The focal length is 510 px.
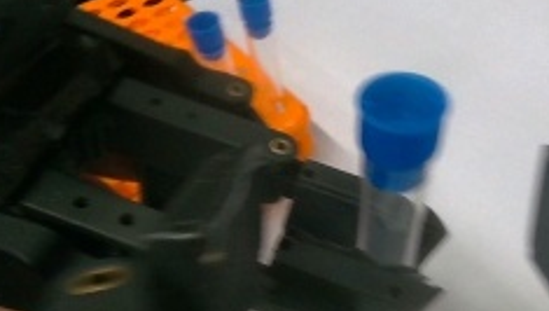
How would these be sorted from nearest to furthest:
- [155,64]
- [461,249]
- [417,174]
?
[417,174], [155,64], [461,249]

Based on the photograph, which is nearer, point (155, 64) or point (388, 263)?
point (388, 263)

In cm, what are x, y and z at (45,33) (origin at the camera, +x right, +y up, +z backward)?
(-4.8, 2.6, -11.6)

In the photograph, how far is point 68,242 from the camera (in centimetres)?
9.1

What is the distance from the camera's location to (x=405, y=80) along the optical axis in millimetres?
73

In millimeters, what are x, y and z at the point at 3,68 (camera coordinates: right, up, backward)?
(-49, 16, -102)

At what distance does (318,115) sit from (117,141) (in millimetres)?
241

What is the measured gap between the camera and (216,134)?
0.117m

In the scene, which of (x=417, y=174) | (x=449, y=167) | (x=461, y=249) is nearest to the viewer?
(x=417, y=174)

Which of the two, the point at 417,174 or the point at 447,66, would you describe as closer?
the point at 417,174

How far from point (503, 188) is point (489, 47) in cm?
14.0

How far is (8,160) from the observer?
94mm

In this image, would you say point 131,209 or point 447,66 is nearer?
point 131,209

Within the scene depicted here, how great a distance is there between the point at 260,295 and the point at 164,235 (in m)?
0.021

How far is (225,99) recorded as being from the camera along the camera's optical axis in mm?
132

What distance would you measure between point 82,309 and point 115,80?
0.061 metres

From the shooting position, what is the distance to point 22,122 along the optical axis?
3.95 inches

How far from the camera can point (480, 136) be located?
12.25 inches

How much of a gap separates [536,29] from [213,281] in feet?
1.234

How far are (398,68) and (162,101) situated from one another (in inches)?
11.30

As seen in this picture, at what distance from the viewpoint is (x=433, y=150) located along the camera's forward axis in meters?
0.068

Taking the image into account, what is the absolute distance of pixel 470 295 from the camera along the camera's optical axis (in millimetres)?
241

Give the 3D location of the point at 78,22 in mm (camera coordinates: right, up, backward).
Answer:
(-47, 32, -131)
